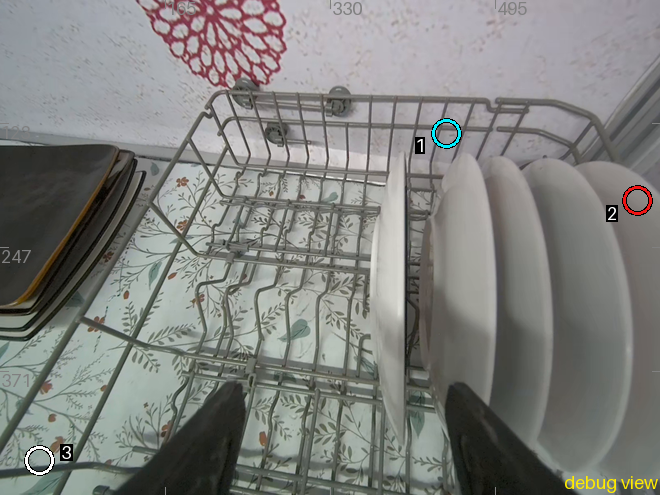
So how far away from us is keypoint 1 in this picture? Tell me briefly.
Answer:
It's 0.341 m away.
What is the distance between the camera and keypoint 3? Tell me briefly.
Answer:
Looks like 0.257 m.
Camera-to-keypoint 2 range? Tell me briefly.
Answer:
Keypoint 2 sits about 0.121 m away.
